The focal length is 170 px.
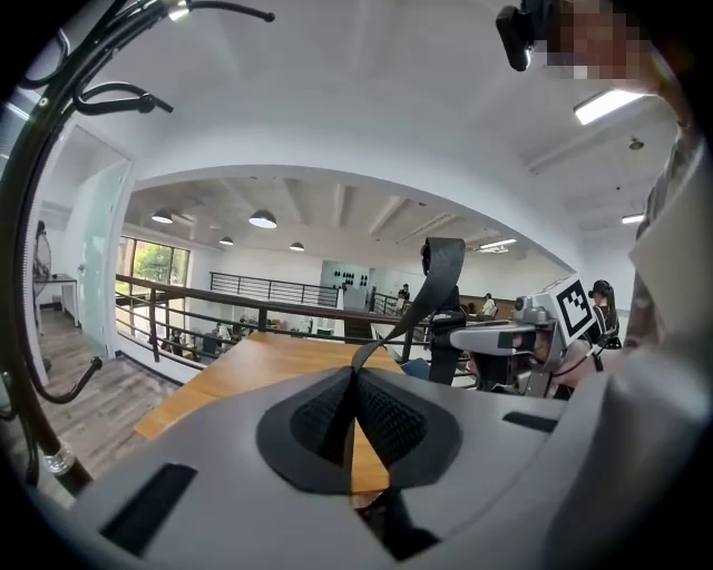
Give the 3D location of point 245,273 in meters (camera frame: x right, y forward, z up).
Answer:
(-4.058, 5.779, 0.418)

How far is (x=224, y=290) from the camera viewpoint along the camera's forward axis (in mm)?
5645

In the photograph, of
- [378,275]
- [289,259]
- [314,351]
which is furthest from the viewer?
[378,275]

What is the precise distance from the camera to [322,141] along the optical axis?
4.022 ft

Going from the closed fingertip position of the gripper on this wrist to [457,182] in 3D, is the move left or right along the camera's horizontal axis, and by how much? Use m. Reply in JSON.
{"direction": "right", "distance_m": 1.067}

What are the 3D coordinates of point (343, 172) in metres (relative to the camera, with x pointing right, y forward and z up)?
(-0.071, 1.253, 0.943)

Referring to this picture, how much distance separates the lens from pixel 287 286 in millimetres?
6292

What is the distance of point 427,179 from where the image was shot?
1354mm

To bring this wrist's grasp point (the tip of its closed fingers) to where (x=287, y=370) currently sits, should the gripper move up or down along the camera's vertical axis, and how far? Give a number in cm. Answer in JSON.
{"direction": "down", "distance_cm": 35.6}

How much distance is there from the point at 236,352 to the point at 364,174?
157.8 cm

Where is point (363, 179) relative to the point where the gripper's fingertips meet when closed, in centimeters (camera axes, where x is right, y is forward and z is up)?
(9.3, 121.4, 96.7)

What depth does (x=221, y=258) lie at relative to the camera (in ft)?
18.034

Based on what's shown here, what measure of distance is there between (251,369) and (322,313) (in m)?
0.668

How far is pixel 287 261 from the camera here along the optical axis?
611.6cm

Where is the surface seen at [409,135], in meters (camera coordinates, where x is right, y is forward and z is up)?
(0.581, 1.323, 1.518)

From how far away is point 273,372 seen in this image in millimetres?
672

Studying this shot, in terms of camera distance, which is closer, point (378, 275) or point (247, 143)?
point (247, 143)

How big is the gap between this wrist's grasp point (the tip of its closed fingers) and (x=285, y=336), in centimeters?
120.7

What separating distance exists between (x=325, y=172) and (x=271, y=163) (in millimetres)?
480

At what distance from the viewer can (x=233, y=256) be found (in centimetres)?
561.2

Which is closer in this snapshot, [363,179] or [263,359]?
[263,359]

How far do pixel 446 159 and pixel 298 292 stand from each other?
613.8cm

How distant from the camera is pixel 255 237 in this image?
544.6cm

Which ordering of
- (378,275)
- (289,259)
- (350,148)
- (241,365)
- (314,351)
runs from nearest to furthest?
(241,365), (314,351), (350,148), (289,259), (378,275)

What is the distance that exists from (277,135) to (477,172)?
6.923 ft

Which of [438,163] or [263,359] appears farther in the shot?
[438,163]

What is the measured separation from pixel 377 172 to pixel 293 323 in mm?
6036
